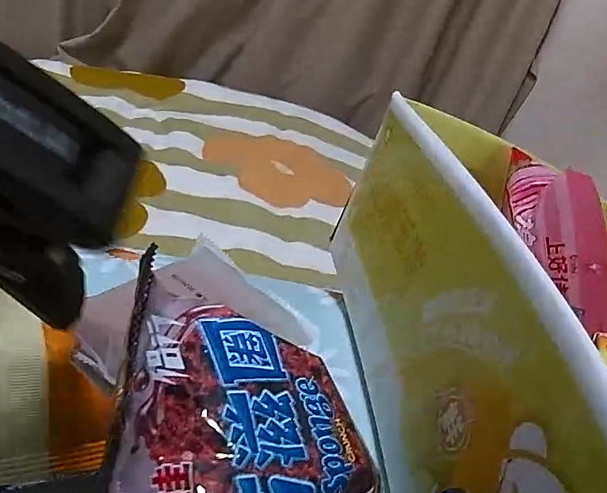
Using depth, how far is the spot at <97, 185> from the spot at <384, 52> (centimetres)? That's roughly 139.2cm.
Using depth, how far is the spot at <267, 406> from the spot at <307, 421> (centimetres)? That's roughly 1.3cm.
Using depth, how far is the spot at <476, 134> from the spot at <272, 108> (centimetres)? That's roughly 87.4cm.
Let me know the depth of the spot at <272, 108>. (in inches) About 44.8in from the camera.
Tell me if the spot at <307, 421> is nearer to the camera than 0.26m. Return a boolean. True
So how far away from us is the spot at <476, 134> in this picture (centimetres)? The depth is 32.3cm.
